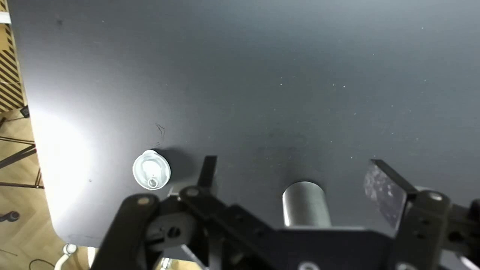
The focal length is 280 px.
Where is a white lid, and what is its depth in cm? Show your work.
Location: (151, 170)
Edges: (137, 157), (165, 185)
Size in pixels = sqrt((165 - 137)^2 + (185 - 157)^2) = 40 px
Actual size ≈ 8.9 cm
Distance = focal length * actual size / size in pixels = 280 * 8.9 / 40 = 62.3 cm
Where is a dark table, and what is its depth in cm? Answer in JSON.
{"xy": [244, 75], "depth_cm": 55.1}
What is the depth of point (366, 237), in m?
0.093
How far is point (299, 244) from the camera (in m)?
0.080
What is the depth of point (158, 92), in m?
0.585
